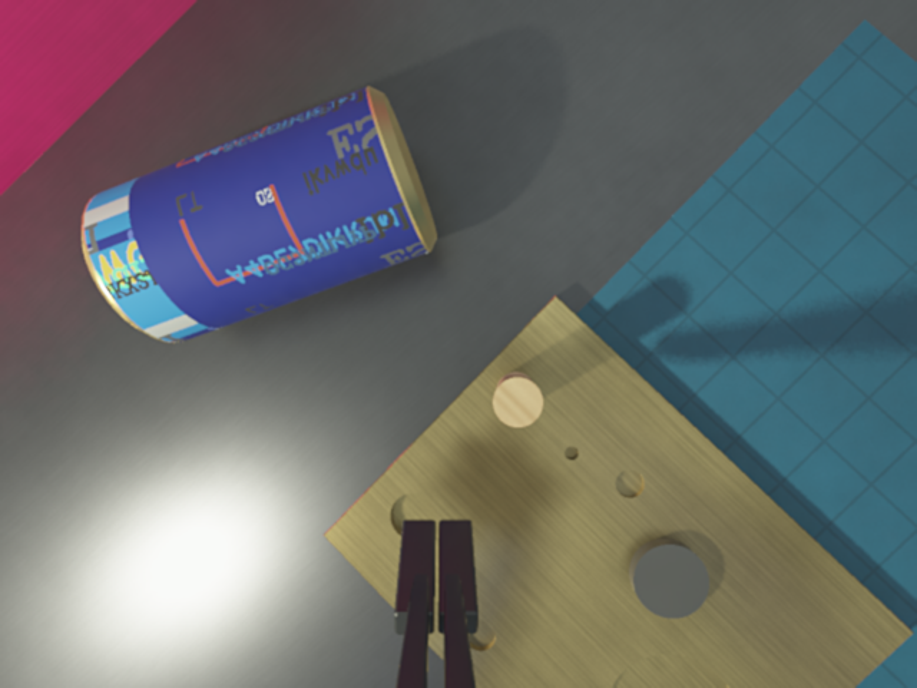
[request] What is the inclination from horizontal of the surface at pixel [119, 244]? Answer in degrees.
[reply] 2
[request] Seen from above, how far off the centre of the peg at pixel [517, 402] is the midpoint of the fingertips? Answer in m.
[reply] 0.04
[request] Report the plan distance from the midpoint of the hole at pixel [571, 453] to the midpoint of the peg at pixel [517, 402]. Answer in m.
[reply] 0.04
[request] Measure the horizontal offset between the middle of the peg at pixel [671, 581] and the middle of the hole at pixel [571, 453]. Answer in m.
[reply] 0.06
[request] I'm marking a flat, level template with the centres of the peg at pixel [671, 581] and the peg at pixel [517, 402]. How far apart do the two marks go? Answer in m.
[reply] 0.10
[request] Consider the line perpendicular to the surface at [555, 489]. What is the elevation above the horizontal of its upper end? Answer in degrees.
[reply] 90
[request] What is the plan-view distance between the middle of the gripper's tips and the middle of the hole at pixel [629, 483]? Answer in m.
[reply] 0.07
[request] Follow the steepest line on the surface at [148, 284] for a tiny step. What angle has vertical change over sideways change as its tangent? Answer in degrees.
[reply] 30
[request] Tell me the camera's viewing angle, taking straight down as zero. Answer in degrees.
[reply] 6
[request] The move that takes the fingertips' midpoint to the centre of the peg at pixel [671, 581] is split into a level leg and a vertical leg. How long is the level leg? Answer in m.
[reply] 0.10
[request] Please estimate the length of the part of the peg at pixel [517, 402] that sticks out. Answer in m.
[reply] 0.05
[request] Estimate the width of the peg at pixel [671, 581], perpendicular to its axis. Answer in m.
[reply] 0.03
